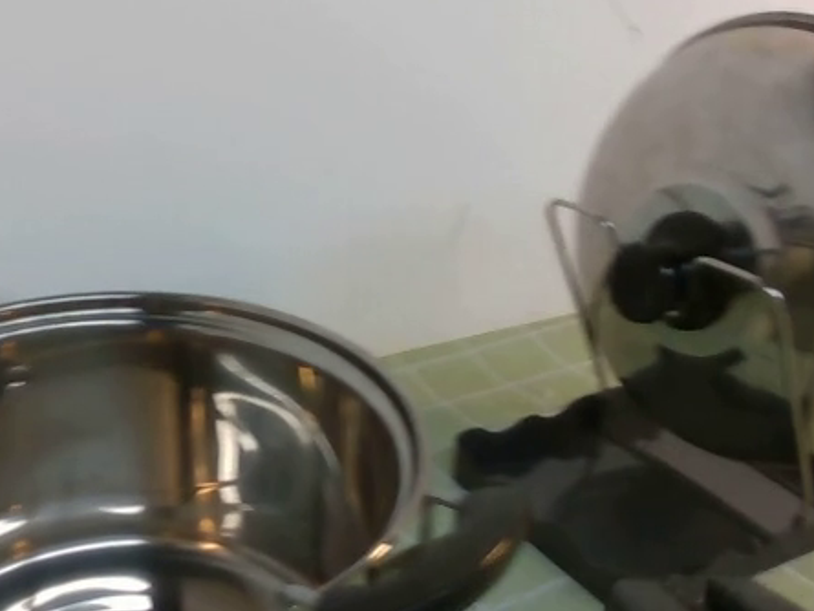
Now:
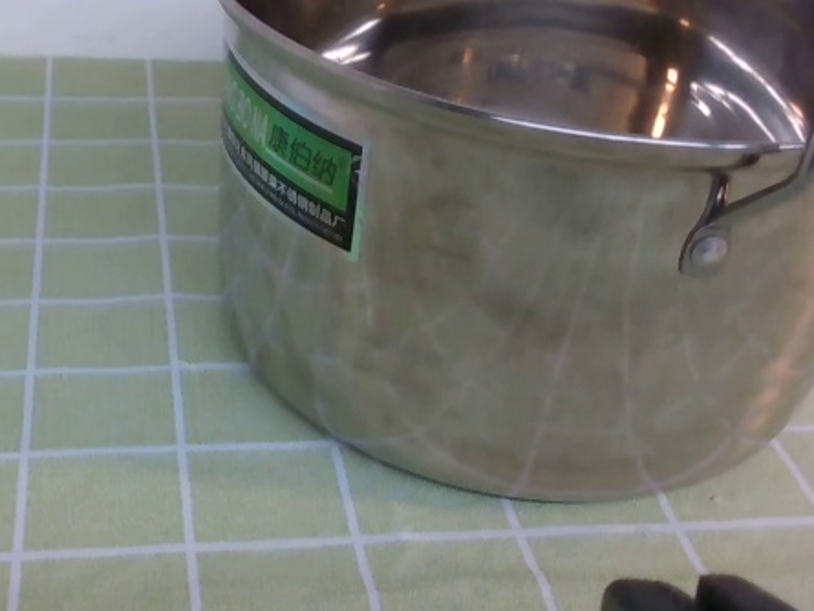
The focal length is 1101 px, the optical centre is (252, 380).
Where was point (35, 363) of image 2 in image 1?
out of view
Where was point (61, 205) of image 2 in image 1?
out of view
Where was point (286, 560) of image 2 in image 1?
out of view
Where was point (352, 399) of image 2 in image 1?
out of view
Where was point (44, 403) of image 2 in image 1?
out of view
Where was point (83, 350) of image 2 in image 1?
out of view
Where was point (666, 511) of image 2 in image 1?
out of view
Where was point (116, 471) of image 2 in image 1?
out of view
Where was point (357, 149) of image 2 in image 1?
out of view
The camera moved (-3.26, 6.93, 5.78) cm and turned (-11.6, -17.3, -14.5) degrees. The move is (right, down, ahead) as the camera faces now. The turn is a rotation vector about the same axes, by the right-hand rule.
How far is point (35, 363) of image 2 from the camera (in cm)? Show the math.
Match in image 1: out of view, so can't triangulate
Depth by eye ≈ 39.5 cm
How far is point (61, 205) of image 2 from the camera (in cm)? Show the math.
Match in image 1: out of view, so can't triangulate
Depth by eye ≈ 48.1 cm
